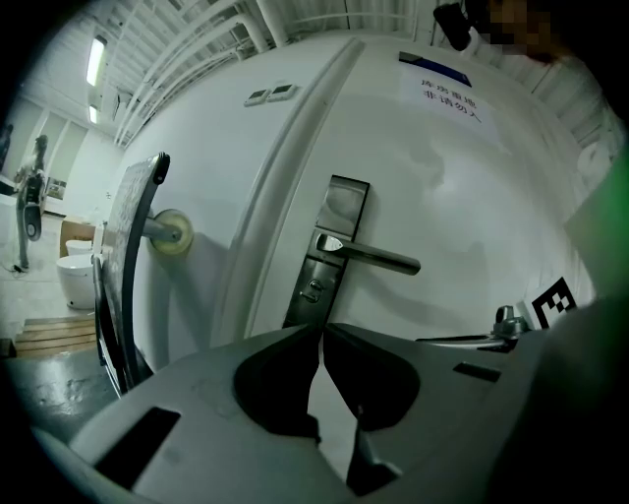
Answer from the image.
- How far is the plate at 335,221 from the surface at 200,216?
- about 39.0 cm
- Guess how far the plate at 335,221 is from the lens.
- about 23.8 cm
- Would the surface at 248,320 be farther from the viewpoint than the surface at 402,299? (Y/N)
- Y
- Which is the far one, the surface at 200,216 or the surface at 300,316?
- the surface at 200,216
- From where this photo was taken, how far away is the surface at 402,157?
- about 23.1 cm
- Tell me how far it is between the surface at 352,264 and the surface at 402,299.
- about 10.1 cm
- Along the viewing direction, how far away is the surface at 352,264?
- about 23.7 cm
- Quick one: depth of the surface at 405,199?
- about 22.6 cm
